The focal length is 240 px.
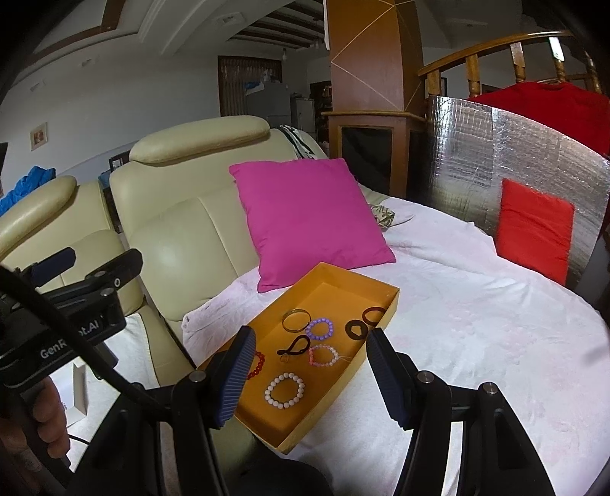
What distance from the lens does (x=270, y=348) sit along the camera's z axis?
432 mm

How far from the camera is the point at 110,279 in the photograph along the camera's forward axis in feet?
0.31

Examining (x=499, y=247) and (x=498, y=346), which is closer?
(x=498, y=346)

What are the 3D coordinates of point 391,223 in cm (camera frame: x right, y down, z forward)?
(27.5, -14.9, 73.5)

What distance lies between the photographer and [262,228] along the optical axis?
561 millimetres

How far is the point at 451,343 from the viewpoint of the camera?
1.289 ft

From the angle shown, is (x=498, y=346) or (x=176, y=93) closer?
(x=498, y=346)

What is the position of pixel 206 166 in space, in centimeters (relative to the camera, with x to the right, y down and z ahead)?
(-32.8, -32.5, 65.0)

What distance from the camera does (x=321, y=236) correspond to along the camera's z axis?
0.57 m

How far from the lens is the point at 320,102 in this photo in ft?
14.59

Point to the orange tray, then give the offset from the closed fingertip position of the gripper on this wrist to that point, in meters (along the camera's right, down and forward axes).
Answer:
(343, 296), offset (0.078, 0.029, 0.403)

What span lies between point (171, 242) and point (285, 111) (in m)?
4.31

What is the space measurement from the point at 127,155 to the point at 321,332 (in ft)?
7.68

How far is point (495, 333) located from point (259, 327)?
0.52 metres

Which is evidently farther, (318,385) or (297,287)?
(297,287)

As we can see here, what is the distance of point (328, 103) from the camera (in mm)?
4358

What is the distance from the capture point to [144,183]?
1.770 feet

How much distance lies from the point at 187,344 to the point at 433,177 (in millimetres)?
1243
